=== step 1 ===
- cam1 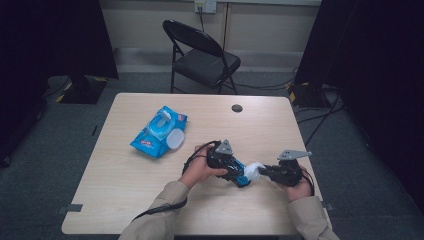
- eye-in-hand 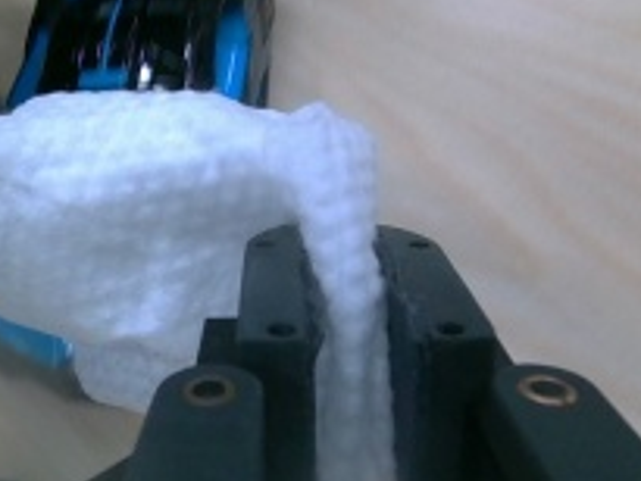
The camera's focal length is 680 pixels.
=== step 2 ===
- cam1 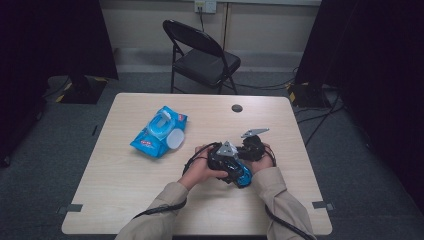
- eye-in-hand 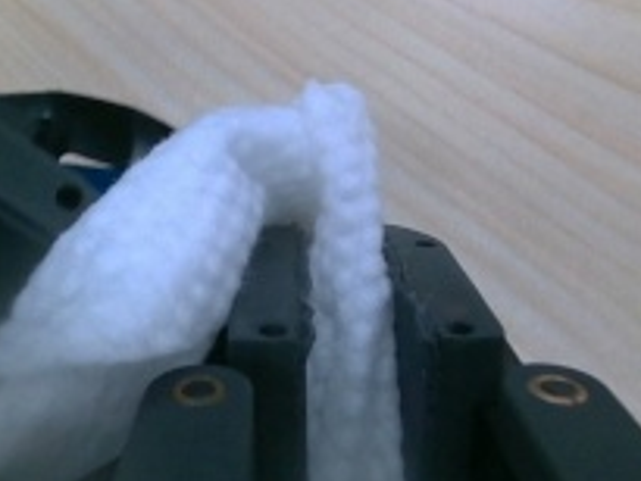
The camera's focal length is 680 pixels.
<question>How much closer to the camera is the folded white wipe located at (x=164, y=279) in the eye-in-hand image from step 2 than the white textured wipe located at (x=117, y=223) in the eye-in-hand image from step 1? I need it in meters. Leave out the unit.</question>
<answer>0.023</answer>
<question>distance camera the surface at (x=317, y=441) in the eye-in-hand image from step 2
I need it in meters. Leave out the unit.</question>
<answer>0.075</answer>
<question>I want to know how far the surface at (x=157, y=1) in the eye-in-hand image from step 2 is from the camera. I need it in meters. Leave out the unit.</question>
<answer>0.158</answer>
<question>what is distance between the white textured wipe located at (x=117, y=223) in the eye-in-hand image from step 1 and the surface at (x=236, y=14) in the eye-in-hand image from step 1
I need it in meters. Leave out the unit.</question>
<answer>0.102</answer>
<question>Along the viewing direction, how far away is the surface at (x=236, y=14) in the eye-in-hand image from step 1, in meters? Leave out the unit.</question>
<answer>0.174</answer>
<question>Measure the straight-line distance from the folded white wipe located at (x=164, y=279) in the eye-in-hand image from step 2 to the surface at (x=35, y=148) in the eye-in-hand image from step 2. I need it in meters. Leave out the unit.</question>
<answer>0.026</answer>
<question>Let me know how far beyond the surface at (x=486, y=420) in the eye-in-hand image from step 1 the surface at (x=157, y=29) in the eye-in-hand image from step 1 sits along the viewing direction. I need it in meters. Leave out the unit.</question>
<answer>0.095</answer>
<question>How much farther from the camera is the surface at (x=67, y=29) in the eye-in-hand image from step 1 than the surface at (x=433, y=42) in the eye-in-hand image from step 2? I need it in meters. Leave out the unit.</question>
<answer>0.024</answer>
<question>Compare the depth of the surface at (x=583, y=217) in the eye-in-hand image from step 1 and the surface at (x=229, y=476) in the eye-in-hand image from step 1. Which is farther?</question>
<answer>surface at (x=583, y=217) in the eye-in-hand image from step 1</answer>
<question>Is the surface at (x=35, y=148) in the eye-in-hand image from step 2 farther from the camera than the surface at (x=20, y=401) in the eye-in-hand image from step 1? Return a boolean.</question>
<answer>false</answer>
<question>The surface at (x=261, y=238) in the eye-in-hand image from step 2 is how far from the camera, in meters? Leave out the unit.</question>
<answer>0.083</answer>
